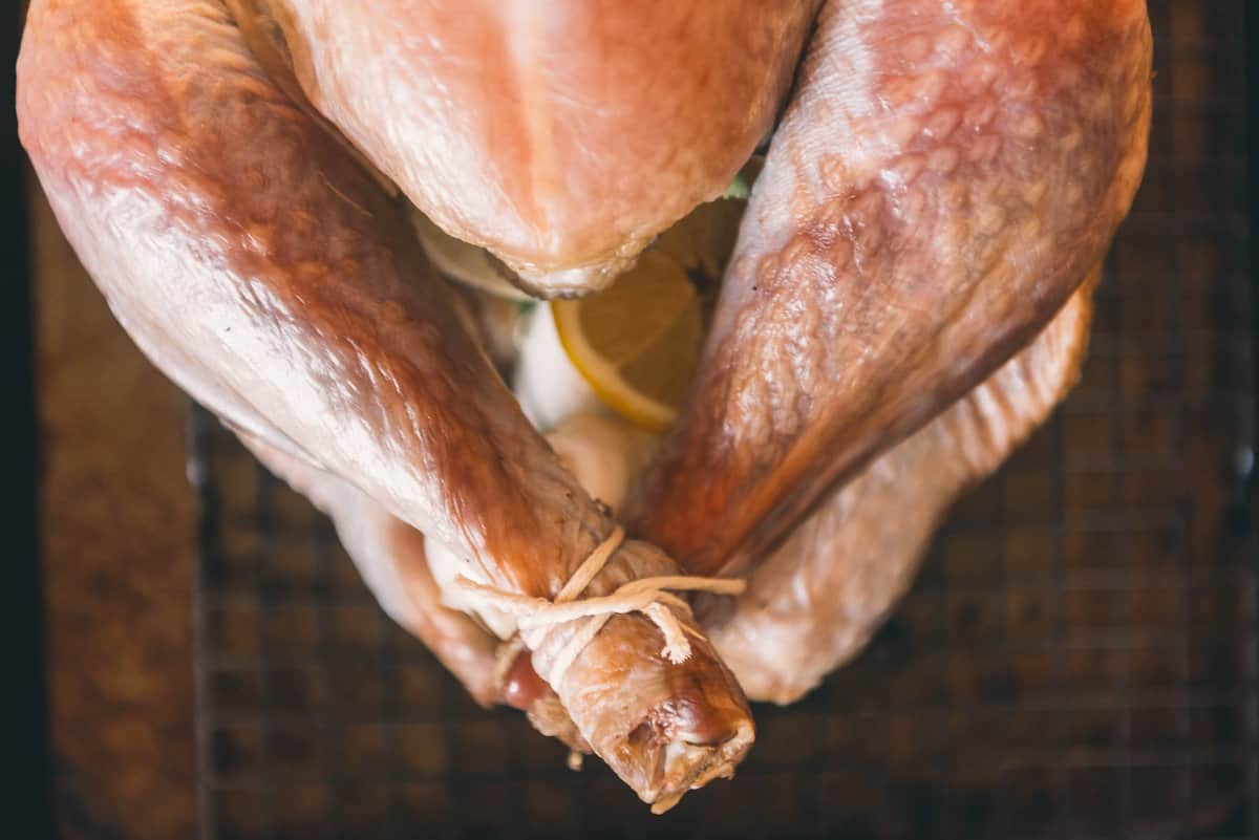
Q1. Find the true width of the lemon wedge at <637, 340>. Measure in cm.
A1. 4.7 centimetres.

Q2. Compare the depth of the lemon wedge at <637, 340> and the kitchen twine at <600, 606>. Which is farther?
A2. The lemon wedge.

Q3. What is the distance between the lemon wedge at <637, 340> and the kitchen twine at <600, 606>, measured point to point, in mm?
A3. 101 millimetres.

